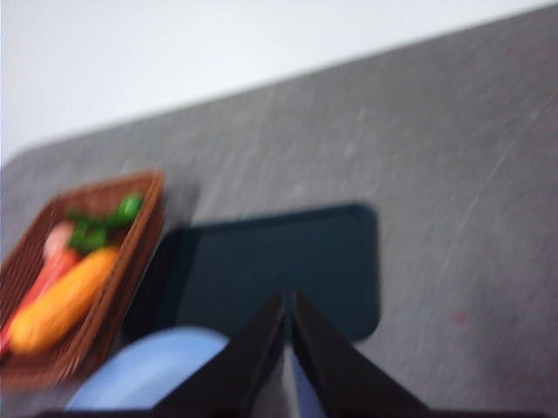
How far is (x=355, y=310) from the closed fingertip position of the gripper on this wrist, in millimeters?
233

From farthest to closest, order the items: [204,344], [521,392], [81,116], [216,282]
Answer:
1. [81,116]
2. [216,282]
3. [204,344]
4. [521,392]

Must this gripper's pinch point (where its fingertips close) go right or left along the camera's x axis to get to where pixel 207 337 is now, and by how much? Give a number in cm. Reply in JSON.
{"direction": "left", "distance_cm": 7.0}

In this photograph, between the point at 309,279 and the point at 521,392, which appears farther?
the point at 309,279

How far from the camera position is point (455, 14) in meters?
0.64

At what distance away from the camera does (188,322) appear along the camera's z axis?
0.40 meters

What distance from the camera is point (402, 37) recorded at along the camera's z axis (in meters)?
0.68

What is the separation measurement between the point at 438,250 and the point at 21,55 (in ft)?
2.85

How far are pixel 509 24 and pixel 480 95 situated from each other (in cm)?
19.8

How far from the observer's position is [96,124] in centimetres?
88.6

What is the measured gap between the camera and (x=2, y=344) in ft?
1.40

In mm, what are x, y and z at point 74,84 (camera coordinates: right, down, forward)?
(-439, -258, 822)

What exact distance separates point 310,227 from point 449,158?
17.4 centimetres

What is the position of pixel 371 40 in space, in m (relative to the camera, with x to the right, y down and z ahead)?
(0.149, -0.291, 0.685)

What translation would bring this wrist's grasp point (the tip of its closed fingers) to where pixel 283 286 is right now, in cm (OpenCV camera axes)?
(-0.3, 4.8, 26.3)

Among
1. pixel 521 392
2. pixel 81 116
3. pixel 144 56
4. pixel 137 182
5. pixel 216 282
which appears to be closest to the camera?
pixel 521 392

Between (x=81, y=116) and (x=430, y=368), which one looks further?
(x=81, y=116)

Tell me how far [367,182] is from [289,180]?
4.12 inches

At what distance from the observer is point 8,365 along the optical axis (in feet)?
1.40

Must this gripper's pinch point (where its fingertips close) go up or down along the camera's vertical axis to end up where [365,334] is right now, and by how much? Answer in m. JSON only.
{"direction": "down", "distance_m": 0.075}

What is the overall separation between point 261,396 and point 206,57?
0.76m

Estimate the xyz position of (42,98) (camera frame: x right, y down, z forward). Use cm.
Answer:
(-53.0, -23.7, 85.8)

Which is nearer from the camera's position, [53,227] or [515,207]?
[515,207]

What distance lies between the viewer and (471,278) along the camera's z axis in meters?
0.33

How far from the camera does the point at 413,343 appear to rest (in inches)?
12.18

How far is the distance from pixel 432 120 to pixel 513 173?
5.37 inches

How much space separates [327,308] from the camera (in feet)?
1.16
